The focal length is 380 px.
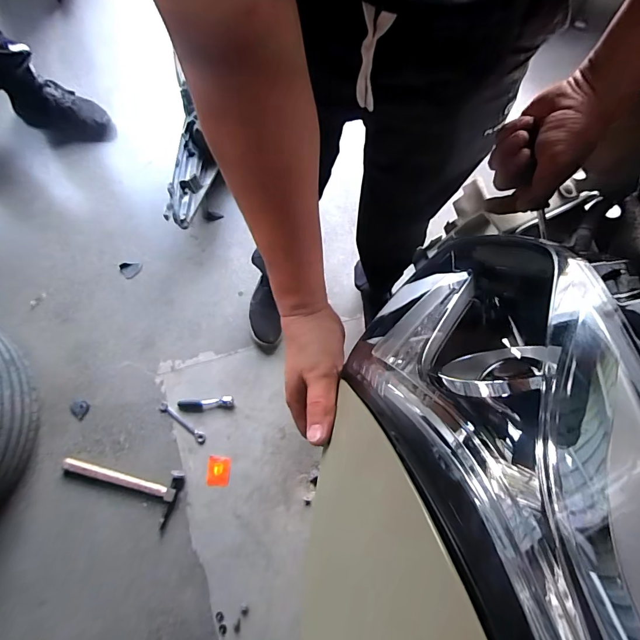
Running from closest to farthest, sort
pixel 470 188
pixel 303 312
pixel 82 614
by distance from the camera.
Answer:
pixel 303 312 → pixel 470 188 → pixel 82 614

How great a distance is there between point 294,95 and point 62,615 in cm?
124.4

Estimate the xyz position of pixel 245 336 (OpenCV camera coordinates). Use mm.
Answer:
(-217, 49, 1118)

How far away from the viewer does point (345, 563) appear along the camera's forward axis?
1.390 ft

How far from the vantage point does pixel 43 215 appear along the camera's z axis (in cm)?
122.5

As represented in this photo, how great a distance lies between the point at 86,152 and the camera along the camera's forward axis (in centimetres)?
128.9

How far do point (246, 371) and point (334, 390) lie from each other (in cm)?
78.9

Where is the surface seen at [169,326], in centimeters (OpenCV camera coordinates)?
(-44.0, 1.8, 111.7)

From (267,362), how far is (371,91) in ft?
2.566

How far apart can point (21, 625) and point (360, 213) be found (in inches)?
49.51

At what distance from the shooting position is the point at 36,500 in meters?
1.006

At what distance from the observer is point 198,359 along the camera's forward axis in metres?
1.097

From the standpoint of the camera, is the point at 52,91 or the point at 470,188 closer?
the point at 470,188

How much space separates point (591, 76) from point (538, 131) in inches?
2.29

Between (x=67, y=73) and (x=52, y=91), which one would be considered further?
(x=67, y=73)

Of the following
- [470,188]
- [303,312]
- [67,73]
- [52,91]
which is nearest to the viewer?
[303,312]

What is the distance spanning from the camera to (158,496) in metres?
1.016

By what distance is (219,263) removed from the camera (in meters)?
1.165

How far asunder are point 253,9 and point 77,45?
157.3 cm

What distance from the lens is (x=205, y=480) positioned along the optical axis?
1.039 m

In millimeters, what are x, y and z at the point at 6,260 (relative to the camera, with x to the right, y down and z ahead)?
(-951, -180, 1162)

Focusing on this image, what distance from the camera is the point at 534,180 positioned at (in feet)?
1.335

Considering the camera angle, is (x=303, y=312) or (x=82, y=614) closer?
(x=303, y=312)
